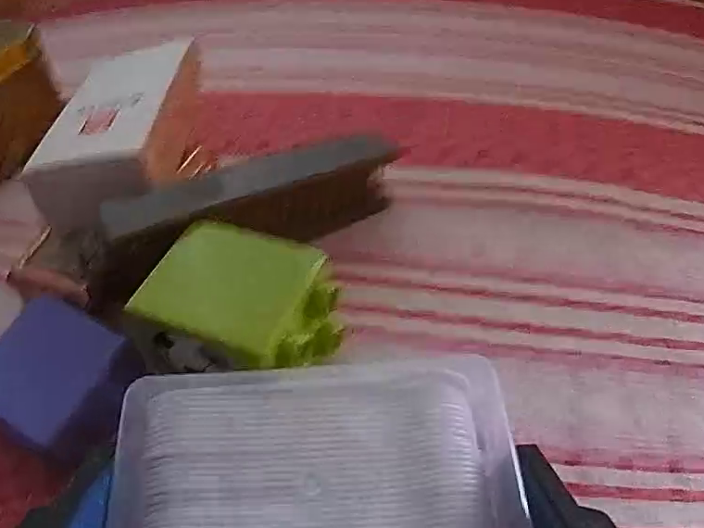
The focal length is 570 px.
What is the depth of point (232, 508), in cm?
9.9
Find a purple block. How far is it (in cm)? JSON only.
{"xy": [53, 382], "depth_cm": 13.0}
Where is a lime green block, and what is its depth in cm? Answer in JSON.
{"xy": [258, 298], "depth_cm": 12.7}
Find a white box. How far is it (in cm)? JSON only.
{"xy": [124, 135], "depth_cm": 15.3}
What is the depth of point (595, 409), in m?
0.130
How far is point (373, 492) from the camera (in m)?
0.099
